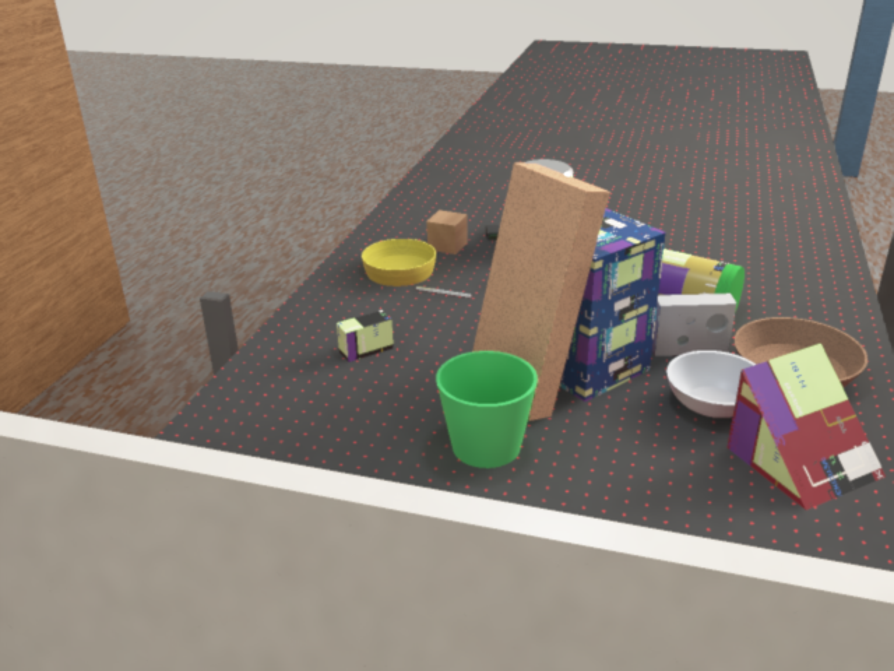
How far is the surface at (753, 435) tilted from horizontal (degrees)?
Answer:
90
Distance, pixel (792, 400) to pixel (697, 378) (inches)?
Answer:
5
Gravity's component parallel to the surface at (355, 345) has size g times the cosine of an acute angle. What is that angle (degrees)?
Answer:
0
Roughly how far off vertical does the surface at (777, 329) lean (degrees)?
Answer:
27
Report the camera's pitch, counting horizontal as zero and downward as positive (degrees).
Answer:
30
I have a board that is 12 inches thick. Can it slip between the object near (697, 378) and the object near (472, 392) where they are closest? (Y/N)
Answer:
N.
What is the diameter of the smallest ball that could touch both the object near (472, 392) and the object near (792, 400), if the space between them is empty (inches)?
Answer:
7
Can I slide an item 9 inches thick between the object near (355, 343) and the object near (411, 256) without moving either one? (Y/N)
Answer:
N.
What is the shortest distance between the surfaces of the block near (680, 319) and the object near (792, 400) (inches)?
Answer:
5
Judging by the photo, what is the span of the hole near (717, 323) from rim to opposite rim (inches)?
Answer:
1
